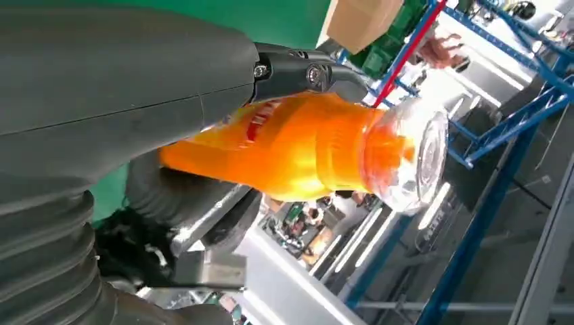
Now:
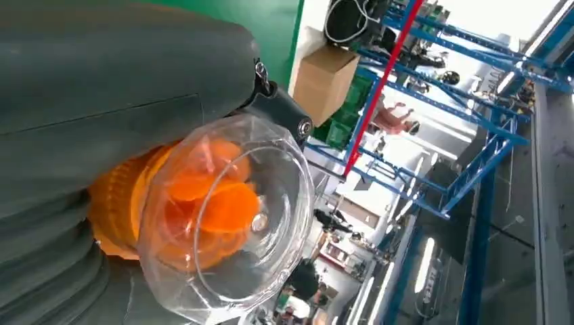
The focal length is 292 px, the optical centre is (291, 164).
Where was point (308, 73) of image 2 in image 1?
out of view
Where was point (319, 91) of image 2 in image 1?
[363, 12]
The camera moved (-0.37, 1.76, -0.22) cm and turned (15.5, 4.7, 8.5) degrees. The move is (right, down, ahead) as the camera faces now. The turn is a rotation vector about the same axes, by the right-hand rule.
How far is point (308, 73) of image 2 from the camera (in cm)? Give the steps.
In image 1: out of view, so can't triangulate
Depth by eye: about 93.1 cm
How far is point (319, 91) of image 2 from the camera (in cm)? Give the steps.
In image 1: (363, 12)
Lens distortion: small
Without the rotation = (363, 12) rotated by (-15.5, -4.7, -8.5) degrees = (317, 97)
Disparity in y = 97 - 91 = 6 px, too small to triangulate
Depth by eye: about 95.4 cm
